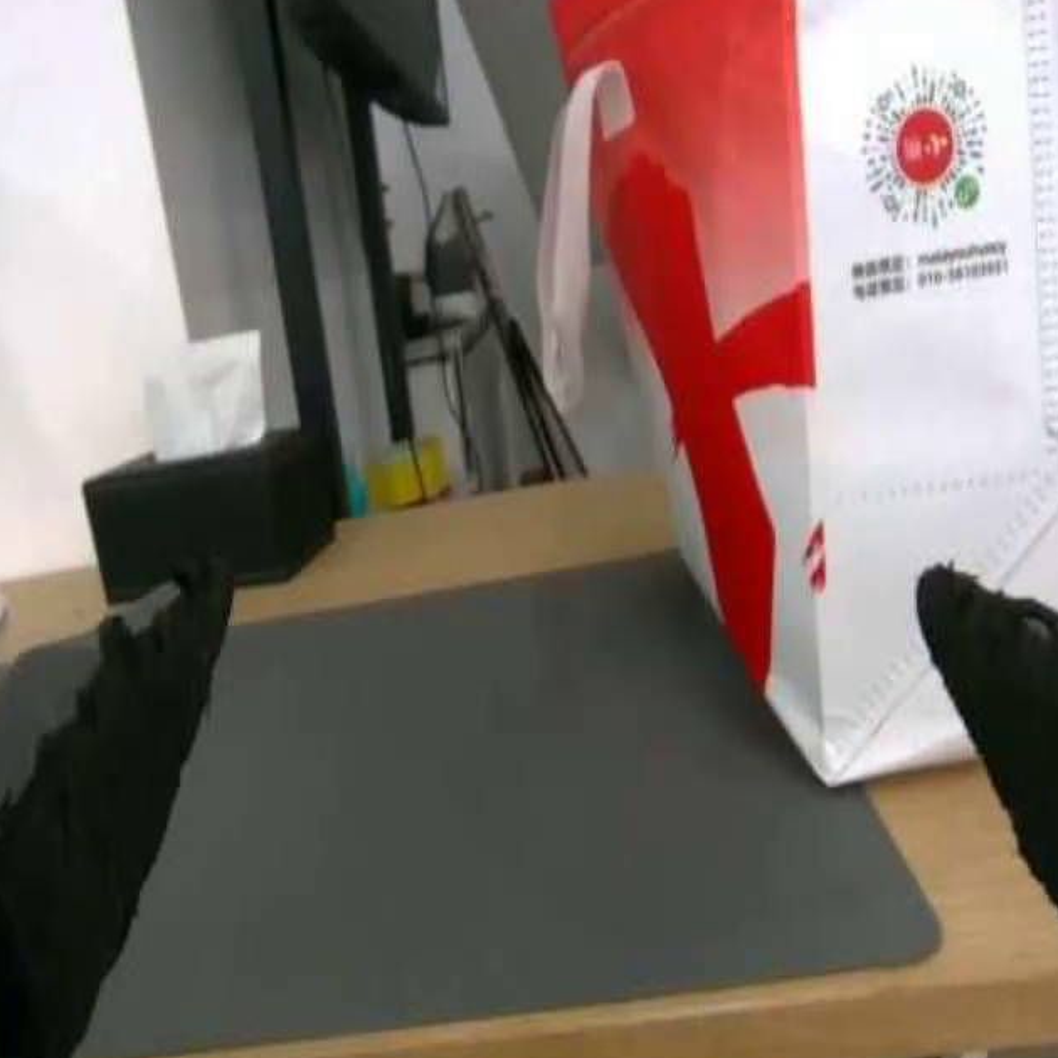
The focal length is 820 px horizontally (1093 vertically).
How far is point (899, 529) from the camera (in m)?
0.334
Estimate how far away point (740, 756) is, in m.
0.402
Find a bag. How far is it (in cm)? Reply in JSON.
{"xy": [959, 243], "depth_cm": 31.4}
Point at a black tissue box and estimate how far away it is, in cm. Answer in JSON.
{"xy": [253, 507], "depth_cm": 75.4}
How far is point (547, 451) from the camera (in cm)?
327.5
